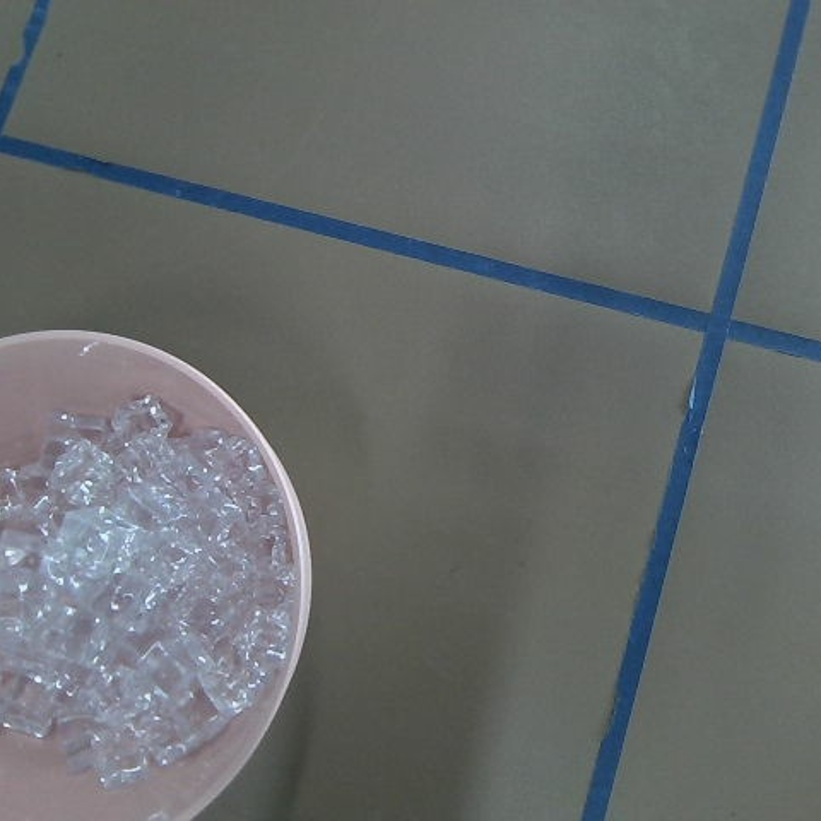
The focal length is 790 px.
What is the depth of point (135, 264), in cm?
41.6
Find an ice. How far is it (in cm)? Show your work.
Position in the image: (120, 625)
Edges: (89, 769), (163, 406)
Size in the image = √((163 - 89)² + (769 - 406)²) = 370 px
True size ≈ 16.1 cm
Depth = focal length · true size / size in the image = 790 · 16.1 / 370 = 34.4 cm
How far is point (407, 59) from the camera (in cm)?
42.5
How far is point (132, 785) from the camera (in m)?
0.337
